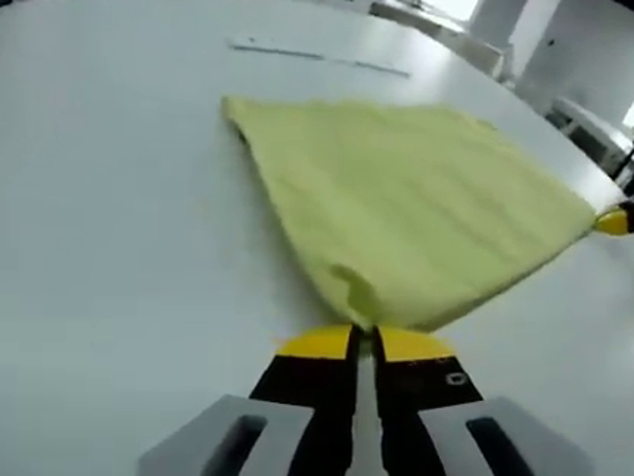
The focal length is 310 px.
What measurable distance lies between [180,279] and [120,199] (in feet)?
0.204

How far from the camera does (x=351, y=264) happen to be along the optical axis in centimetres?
14.5

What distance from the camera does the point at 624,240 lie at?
273 millimetres

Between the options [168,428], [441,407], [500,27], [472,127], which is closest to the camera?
[441,407]

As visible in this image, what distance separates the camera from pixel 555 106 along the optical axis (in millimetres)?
1685

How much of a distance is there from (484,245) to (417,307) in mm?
86

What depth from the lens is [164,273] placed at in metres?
0.129

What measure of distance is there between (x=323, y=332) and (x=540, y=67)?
17.530 ft

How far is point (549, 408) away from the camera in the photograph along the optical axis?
116 mm

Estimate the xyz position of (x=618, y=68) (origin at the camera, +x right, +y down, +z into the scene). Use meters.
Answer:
(4.120, -2.209, 2.278)

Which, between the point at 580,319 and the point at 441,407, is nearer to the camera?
the point at 441,407

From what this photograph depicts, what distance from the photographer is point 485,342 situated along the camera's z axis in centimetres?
14.2

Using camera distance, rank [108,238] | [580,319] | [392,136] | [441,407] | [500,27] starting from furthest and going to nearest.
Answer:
[500,27] → [392,136] → [580,319] → [108,238] → [441,407]

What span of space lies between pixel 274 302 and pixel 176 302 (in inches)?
1.72

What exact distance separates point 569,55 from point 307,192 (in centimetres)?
523.8

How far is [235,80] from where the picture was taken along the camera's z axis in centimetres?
26.8

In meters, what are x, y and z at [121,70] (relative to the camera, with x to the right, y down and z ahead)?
(-0.206, -0.155, 0.237)

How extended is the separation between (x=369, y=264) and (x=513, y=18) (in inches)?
174.26

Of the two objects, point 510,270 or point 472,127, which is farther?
point 472,127

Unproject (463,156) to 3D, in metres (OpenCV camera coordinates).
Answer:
(0.140, -0.076, 0.269)

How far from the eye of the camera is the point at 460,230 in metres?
0.196

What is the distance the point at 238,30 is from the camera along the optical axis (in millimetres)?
390

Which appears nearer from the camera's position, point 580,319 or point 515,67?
point 580,319
